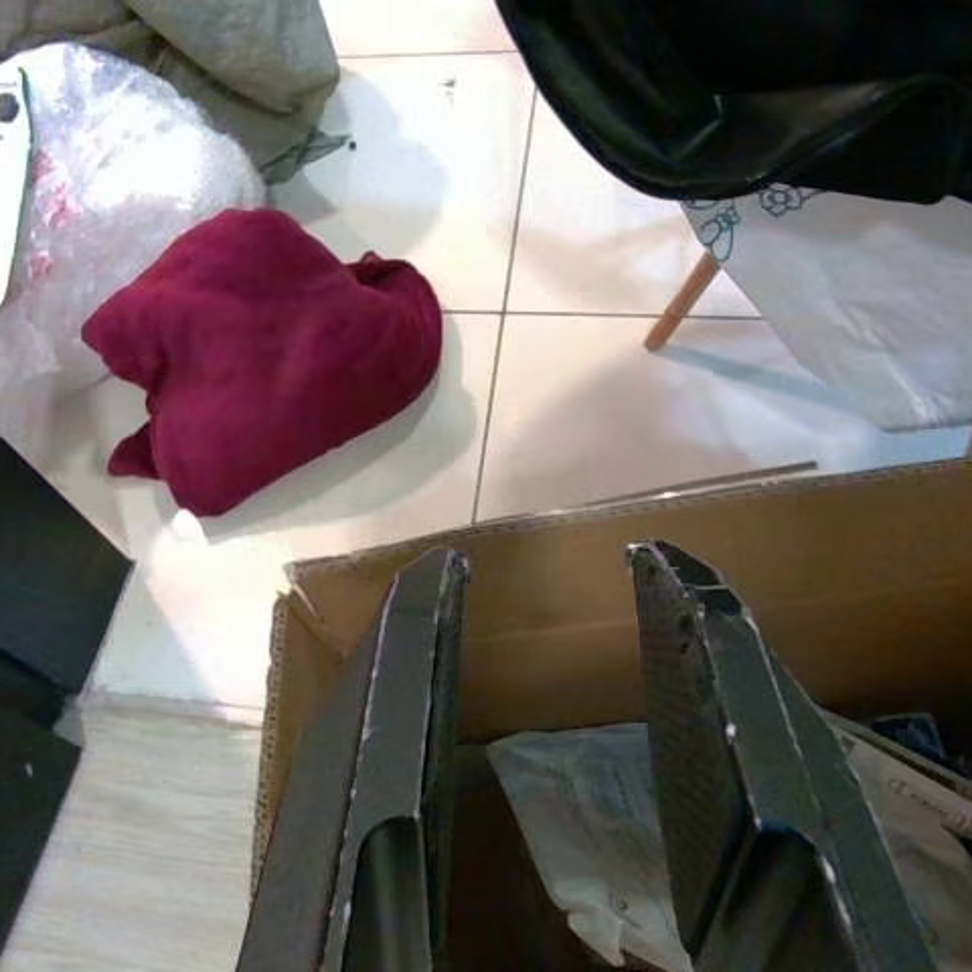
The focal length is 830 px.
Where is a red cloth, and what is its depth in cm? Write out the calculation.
Position in the image: (268, 349)
Edges: (187, 234), (313, 455)
Span in the image = sqrt((313 - 187)^2 + (455 - 234)^2) = 254 px
True span ≈ 24.1 cm
Distance = focal length * true span / span in the image = 830 * 24.1 / 254 = 78.8 cm
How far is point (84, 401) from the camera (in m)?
0.903
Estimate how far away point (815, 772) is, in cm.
6.9
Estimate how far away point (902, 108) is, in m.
0.403
